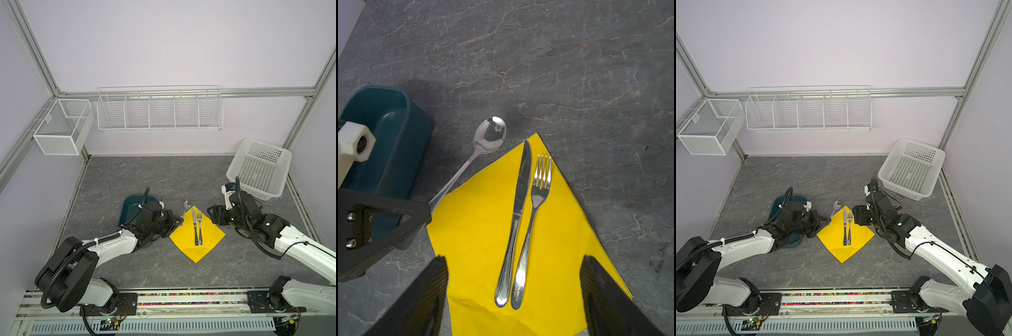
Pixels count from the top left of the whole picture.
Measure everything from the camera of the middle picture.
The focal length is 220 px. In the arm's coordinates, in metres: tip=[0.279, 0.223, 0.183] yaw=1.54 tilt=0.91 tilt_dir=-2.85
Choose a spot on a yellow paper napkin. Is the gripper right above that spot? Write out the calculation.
Yellow paper napkin: at (479, 232)
Spot straight below the gripper: (567, 248)
Offset right in the image: about -0.113 m
Offset up in the image: about 0.017 m
Image right, in the arm's axes = (cos(yaw), sin(yaw)) = (cos(1.54), sin(1.54)) = (0.031, 1.000)
Image up, in the arm's axes = (-sin(yaw), cos(yaw)) = (-1.000, 0.031)
Move = offset right * image right + offset up * image up = -0.113 * (0.031, 1.000) + 0.017 * (-1.000, 0.031) = (-0.021, -0.112) m
Target = tip + move = (0.279, 0.223) + (-0.021, -0.112) = (0.258, 0.111) m
Distance to move = sqrt((-0.021)^2 + (-0.112)^2) = 0.114 m
Lined up (within 0.02 m)? 0.114 >= 0.02, so no
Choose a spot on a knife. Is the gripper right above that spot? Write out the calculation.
Knife: at (520, 206)
Spot straight below the gripper: (567, 248)
Offset right in the image: about -0.053 m
Offset up in the image: about 0.045 m
Image right, in the arm's axes = (cos(yaw), sin(yaw)) = (cos(1.54), sin(1.54)) = (0.031, 1.000)
Image up, in the arm's axes = (-sin(yaw), cos(yaw)) = (-1.000, 0.031)
Move = offset right * image right + offset up * image up = -0.053 * (0.031, 1.000) + 0.045 * (-1.000, 0.031) = (-0.047, -0.052) m
Target = tip + move = (0.279, 0.223) + (-0.047, -0.052) = (0.232, 0.171) m
Distance to move = sqrt((-0.047)^2 + (-0.052)^2) = 0.070 m
Lined up (within 0.02 m)? 0.070 >= 0.02, so no
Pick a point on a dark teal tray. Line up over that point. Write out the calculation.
Dark teal tray: at (389, 133)
Spot straight below the gripper: (567, 248)
Offset right in the image: about -0.315 m
Offset up in the image: about 0.182 m
Image right, in the arm's axes = (cos(yaw), sin(yaw)) = (cos(1.54), sin(1.54)) = (0.031, 1.000)
Image up, in the arm's axes = (-sin(yaw), cos(yaw)) = (-1.000, 0.031)
Move = offset right * image right + offset up * image up = -0.315 * (0.031, 1.000) + 0.182 * (-1.000, 0.031) = (-0.192, -0.309) m
Target = tip + move = (0.279, 0.223) + (-0.192, -0.309) = (0.087, -0.086) m
Distance to move = sqrt((-0.192)^2 + (-0.309)^2) = 0.364 m
Lined up already (within 0.02 m)? 0.364 >= 0.02, so no
